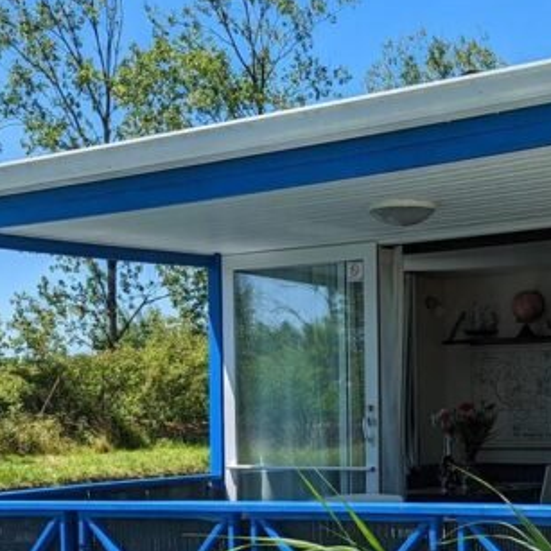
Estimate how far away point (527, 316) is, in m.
7.648
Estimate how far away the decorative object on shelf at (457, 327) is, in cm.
795.3
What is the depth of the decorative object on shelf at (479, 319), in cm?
788.7
